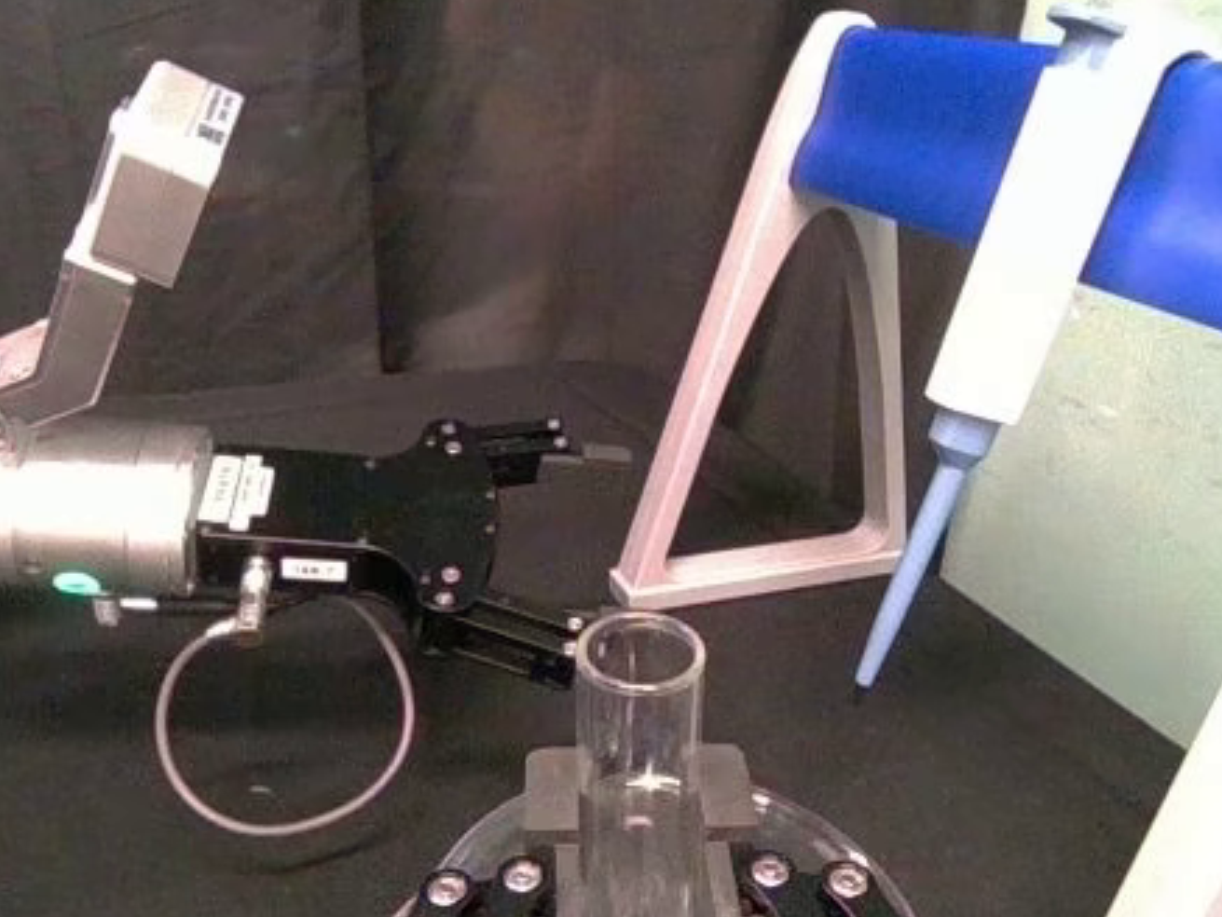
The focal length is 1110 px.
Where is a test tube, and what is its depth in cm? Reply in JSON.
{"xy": [650, 756], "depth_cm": 13.6}
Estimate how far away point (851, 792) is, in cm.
42.9
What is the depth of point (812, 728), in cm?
46.4
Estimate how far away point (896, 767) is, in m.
0.44
